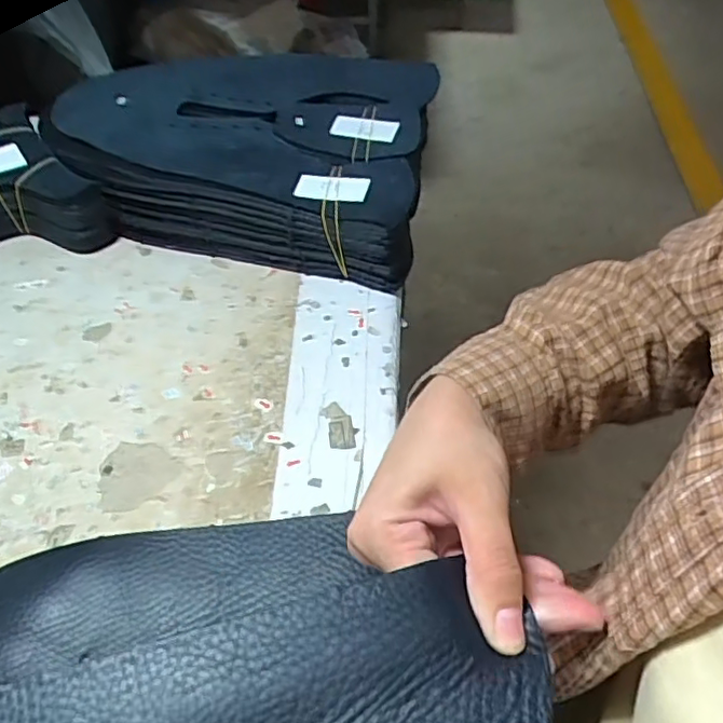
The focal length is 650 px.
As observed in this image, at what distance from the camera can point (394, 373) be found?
0.398 meters

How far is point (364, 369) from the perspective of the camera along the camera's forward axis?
396 mm

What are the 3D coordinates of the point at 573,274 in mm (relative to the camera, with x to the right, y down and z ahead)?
(130, -53, 400)

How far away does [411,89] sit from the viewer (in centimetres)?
50.7

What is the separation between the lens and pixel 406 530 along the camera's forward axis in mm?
246

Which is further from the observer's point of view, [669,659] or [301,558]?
[301,558]

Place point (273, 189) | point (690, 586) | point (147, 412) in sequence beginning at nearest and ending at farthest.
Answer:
point (690, 586) < point (147, 412) < point (273, 189)

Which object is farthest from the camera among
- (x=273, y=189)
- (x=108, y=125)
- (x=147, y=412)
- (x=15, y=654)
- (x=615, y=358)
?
(x=108, y=125)

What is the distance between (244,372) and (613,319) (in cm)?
21.3

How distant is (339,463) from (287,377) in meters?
0.067

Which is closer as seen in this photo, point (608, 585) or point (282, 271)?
point (608, 585)

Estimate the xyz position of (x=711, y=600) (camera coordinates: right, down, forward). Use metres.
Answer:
(0.105, 0.071, 0.194)

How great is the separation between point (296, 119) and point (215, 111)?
7.2 centimetres

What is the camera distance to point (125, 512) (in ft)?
1.111

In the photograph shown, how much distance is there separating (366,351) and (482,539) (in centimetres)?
18.9

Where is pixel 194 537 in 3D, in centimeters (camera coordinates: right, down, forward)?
(-8.4, 8.9, 32.9)

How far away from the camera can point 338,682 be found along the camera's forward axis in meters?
0.216

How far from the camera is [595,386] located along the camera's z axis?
0.326 meters

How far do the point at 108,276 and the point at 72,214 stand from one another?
0.047 m

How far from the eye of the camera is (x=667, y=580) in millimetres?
214

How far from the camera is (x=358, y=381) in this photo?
39.1 centimetres

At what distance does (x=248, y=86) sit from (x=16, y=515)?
35.6cm

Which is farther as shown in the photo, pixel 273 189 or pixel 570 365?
pixel 273 189
